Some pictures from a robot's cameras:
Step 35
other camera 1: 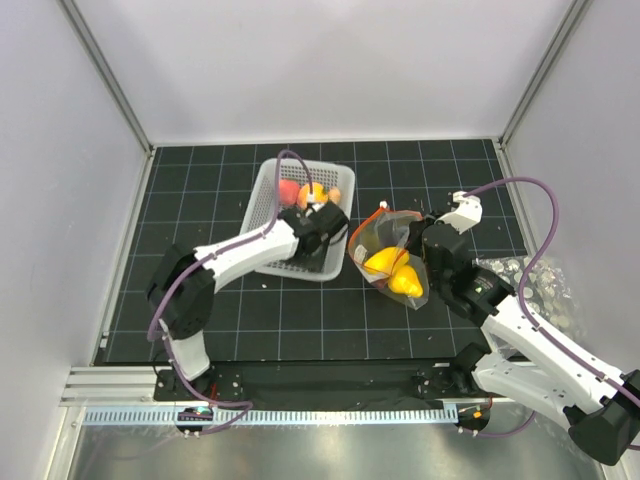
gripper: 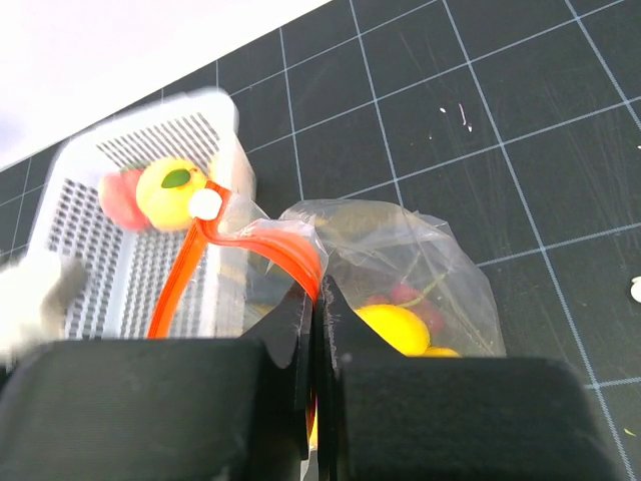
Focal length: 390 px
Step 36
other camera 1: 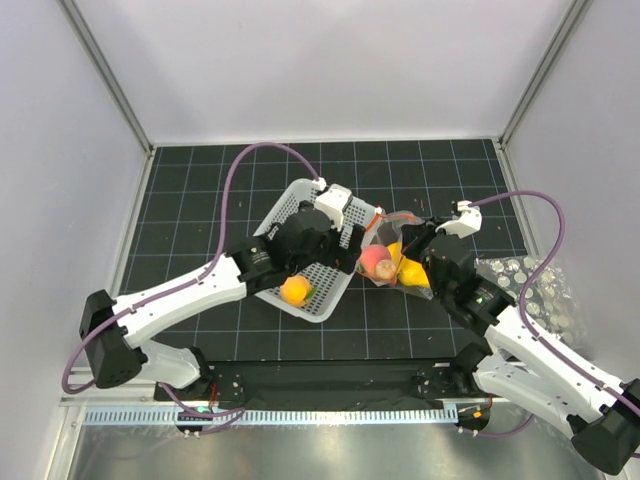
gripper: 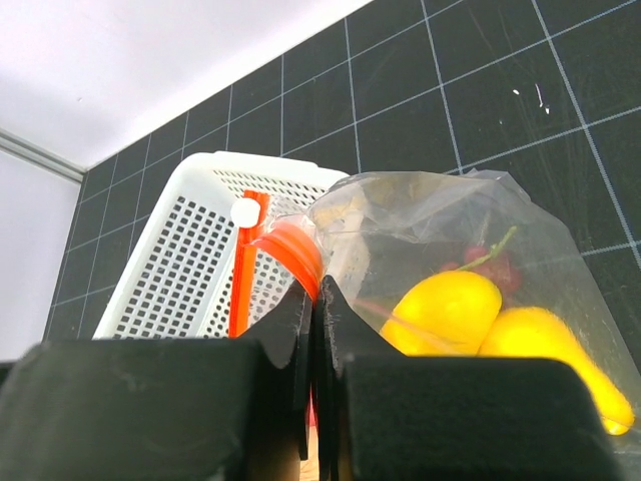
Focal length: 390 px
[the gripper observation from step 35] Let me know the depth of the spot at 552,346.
The distance from the camera to the spot at 552,346 is 299 mm.
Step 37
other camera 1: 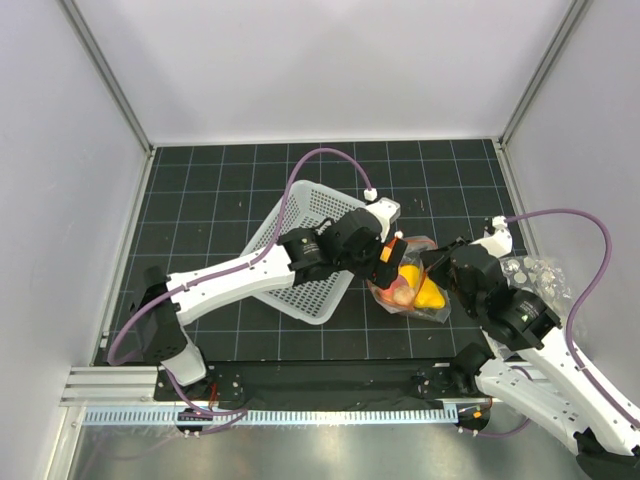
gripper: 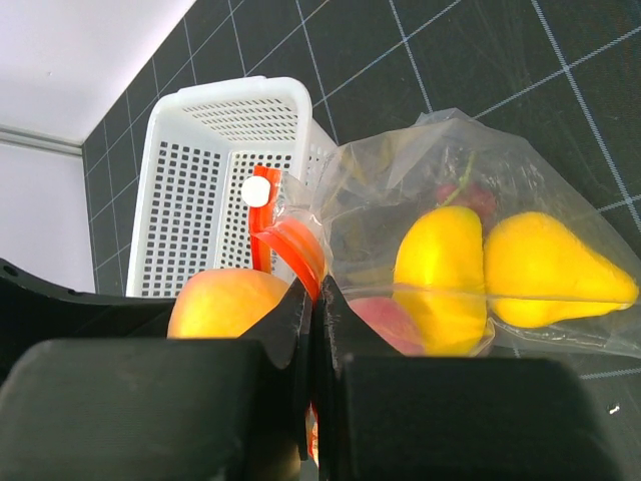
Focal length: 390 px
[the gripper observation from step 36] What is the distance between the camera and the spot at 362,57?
The range from the camera to the spot at 362,57 is 498 mm.
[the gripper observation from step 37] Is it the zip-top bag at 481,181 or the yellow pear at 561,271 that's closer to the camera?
The zip-top bag at 481,181 and the yellow pear at 561,271 differ in depth, and the closer of them is the yellow pear.
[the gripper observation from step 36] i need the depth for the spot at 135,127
Looking through the camera, the spot at 135,127 is about 755 mm away.
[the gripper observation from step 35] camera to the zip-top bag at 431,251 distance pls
From where the picture was taken, the zip-top bag at 431,251 is about 356 mm away.
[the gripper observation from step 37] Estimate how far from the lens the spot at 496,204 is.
The spot at 496,204 is at a depth of 296 mm.
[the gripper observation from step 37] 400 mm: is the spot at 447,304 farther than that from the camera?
No
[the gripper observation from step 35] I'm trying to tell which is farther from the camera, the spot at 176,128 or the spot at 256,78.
Between the spot at 176,128 and the spot at 256,78, the object deeper in the scene is the spot at 256,78.
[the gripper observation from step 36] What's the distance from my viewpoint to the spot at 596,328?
Along the camera's viewing axis, the spot at 596,328 is 270 mm out.
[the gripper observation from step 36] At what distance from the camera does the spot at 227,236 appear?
From where the picture was taken, the spot at 227,236 is about 487 mm away.
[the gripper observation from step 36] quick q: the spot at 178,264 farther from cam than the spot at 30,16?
No
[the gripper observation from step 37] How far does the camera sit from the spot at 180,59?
The z-distance from the camera to the spot at 180,59 is 630 mm.
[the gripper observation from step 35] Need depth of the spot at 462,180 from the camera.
From the lens, the spot at 462,180 is about 372 mm away.
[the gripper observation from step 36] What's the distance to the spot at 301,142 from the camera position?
The z-distance from the camera to the spot at 301,142 is 504 mm.
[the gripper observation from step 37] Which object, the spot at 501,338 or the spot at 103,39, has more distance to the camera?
Of the two, the spot at 501,338 and the spot at 103,39, the farther is the spot at 103,39.
